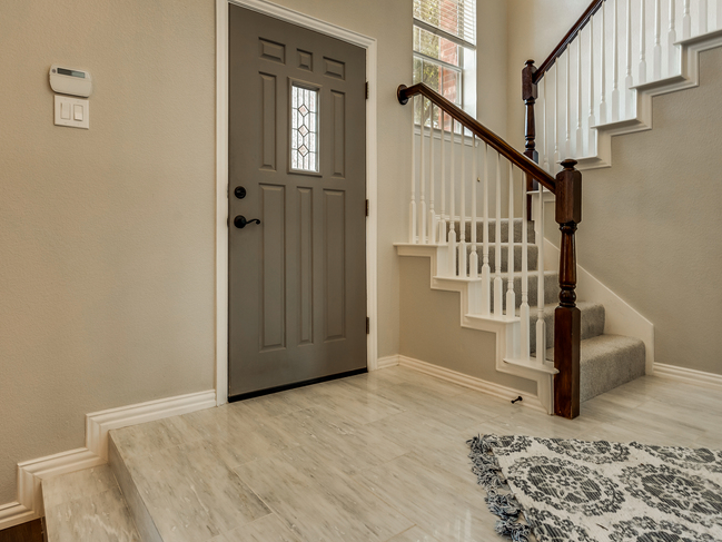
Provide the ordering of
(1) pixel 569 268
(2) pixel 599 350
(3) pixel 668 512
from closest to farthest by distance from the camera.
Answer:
(3) pixel 668 512 → (1) pixel 569 268 → (2) pixel 599 350

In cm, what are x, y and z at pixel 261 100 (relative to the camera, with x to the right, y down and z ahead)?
(-51, -87, 227)

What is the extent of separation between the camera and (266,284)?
233cm

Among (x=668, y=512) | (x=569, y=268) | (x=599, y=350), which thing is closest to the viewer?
(x=668, y=512)

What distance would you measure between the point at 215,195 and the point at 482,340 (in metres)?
1.54

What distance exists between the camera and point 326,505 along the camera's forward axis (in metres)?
1.41

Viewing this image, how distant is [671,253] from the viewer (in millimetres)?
2790

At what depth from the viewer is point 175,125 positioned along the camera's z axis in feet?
6.54

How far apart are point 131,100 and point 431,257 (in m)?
1.75

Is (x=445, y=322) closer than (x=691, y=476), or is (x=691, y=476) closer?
(x=691, y=476)

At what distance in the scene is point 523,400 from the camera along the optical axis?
2.28 m

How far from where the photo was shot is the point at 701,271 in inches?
106

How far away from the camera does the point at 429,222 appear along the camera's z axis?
115 inches

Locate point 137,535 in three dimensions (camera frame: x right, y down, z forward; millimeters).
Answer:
(-693, 810, 1405)

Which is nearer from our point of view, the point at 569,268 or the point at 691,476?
the point at 691,476

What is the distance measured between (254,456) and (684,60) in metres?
3.02

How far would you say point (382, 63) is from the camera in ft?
9.24

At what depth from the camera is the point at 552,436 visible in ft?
6.31

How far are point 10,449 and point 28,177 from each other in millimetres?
1002

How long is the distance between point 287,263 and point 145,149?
88 cm

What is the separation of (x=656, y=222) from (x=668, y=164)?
339mm

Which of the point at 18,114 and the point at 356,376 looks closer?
the point at 18,114

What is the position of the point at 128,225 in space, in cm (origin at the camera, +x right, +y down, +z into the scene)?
(-100, -20, 188)
